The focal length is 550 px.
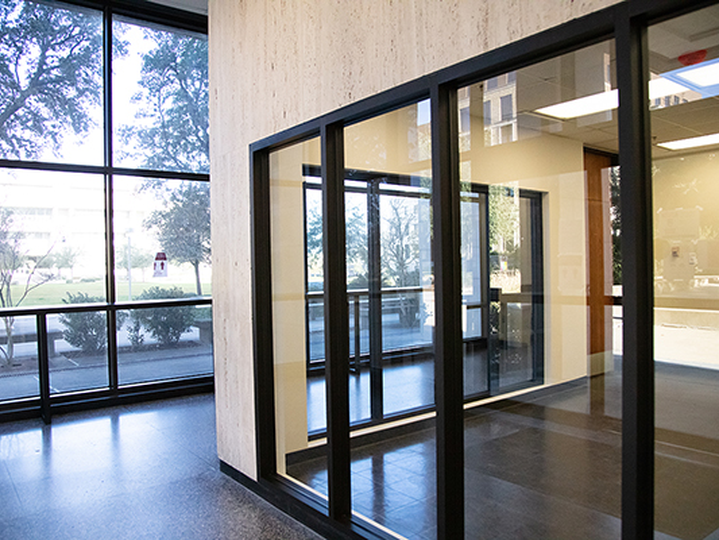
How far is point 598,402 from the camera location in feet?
6.12

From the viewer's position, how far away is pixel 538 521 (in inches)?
82.1

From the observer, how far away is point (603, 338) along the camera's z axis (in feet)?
5.97

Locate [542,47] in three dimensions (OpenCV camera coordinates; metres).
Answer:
(0.61, -0.74, 1.85)

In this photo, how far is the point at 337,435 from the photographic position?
2969mm

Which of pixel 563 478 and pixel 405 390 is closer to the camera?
pixel 563 478

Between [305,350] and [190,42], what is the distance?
4.44 metres

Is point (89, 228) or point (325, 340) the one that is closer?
point (325, 340)

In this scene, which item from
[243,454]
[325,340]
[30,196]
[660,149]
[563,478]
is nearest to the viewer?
[660,149]

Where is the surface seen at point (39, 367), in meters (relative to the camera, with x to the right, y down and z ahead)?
(-3.03, 0.93, 5.14)

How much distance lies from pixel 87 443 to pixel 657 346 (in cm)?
437

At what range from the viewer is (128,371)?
19.1 ft

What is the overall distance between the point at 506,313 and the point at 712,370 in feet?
2.51

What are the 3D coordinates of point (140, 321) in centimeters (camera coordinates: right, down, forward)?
(-236, 56, 588)

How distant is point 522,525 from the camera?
2144mm

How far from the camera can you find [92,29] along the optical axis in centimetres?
557

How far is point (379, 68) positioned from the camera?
255 centimetres

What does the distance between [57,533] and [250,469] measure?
1126 mm

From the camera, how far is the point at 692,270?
5.17ft

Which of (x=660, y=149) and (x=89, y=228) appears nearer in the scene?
(x=660, y=149)

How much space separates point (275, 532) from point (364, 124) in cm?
223

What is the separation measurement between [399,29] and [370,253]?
1084 mm

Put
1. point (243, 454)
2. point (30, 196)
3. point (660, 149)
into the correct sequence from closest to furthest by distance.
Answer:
point (660, 149), point (243, 454), point (30, 196)
